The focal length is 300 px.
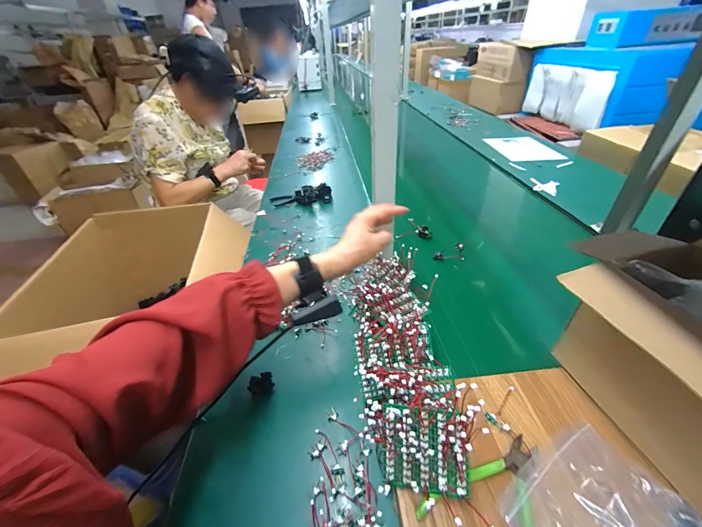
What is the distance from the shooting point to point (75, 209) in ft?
6.90

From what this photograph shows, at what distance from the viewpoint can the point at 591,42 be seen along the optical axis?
1.64m

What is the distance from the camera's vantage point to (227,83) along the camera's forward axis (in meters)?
1.00

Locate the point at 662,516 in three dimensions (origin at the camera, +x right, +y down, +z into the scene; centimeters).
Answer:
(29.4, 23.8, 28.5)

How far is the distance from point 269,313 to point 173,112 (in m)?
1.00

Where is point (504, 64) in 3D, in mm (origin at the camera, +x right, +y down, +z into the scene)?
(1060, -1377, 2092)

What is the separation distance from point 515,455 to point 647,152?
0.66m

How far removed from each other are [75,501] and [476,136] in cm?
162.8

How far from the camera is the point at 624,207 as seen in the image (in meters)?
0.66

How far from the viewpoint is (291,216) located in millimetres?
880

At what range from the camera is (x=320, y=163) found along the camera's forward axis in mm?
1213

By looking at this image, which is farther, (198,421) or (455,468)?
(198,421)

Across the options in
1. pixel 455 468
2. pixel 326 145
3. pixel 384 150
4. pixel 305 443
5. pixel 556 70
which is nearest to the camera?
pixel 455 468

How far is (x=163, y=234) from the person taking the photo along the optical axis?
1.02 meters

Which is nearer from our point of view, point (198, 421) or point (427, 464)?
point (427, 464)

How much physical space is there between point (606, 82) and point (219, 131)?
6.023ft

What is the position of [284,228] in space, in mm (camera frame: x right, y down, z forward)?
(-183, -97, 837)

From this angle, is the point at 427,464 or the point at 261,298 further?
the point at 261,298

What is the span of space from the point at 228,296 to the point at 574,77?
84.34 inches

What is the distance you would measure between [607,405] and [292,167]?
1141 mm

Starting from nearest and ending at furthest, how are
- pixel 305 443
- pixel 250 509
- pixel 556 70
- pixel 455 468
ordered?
pixel 455 468 → pixel 250 509 → pixel 305 443 → pixel 556 70

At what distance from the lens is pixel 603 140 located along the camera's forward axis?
1088 mm

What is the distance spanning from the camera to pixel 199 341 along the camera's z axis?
1.049 feet
